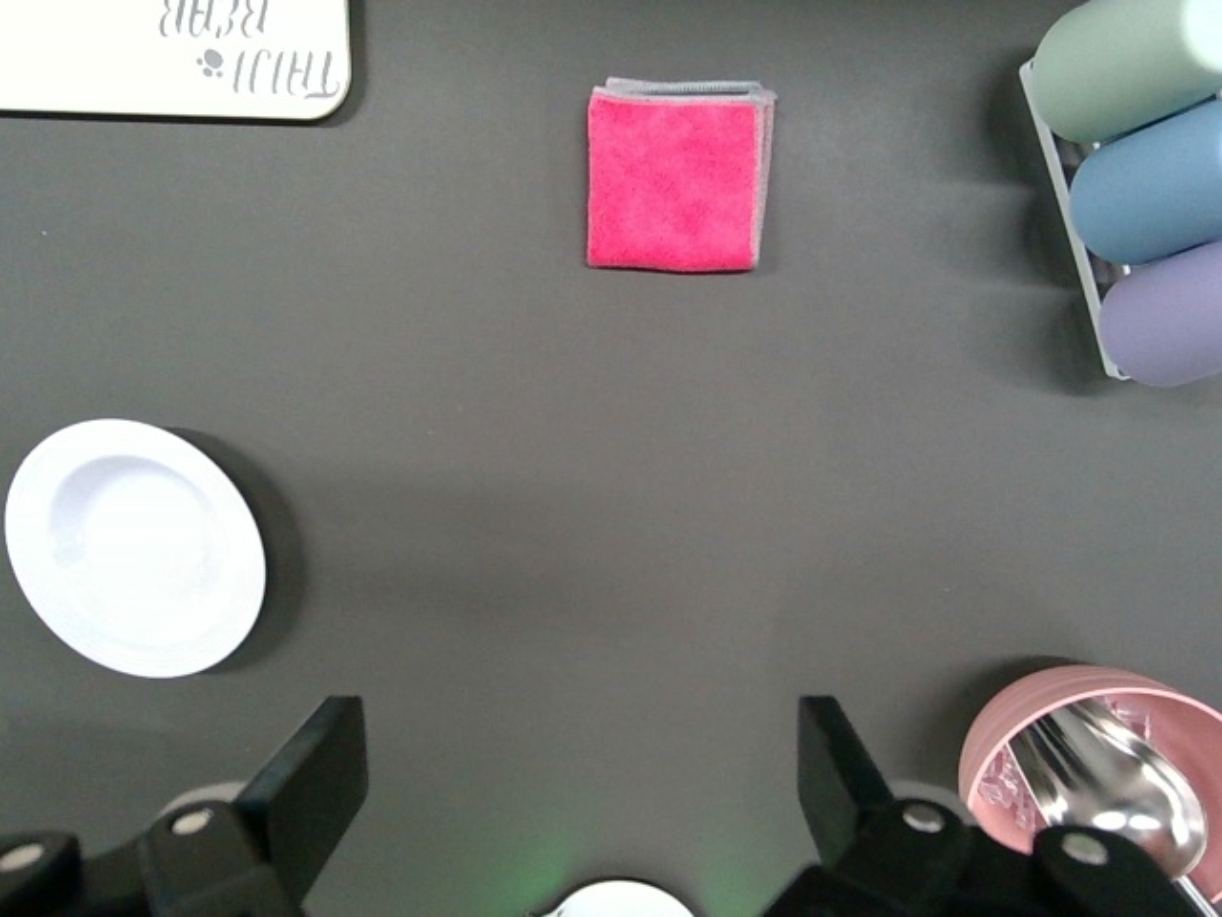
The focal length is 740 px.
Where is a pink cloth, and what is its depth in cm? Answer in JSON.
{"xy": [680, 151], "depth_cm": 49.7}
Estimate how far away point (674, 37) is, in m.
0.495
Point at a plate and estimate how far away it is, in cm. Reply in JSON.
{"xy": [134, 539], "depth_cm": 61.4}
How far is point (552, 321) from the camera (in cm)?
54.6
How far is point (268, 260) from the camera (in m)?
0.558
